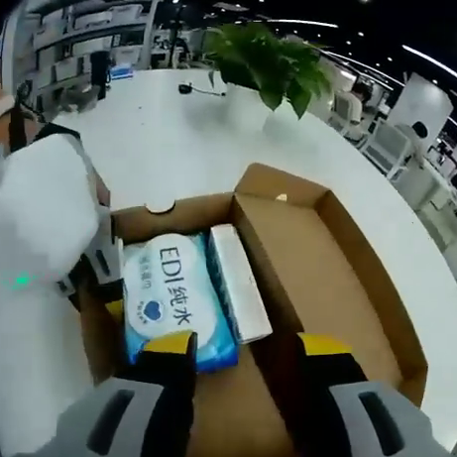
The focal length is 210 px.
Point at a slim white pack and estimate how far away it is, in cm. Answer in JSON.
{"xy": [237, 283], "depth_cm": 17.9}
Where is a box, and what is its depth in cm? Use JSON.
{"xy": [342, 287], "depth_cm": 20.5}
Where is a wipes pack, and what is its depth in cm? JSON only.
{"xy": [166, 303], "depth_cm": 15.6}
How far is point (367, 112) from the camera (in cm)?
380.9
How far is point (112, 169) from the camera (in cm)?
32.4
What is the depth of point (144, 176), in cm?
32.8
